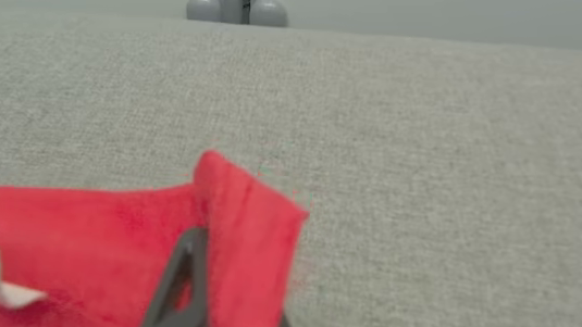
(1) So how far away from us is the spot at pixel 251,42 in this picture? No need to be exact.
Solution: 283 mm
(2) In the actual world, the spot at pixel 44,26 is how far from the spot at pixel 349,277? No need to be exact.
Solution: 231 mm
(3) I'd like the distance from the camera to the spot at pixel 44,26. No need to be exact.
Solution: 289 mm
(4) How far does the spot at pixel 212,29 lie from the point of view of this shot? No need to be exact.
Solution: 295 mm
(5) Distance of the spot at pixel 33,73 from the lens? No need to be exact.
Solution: 240 mm
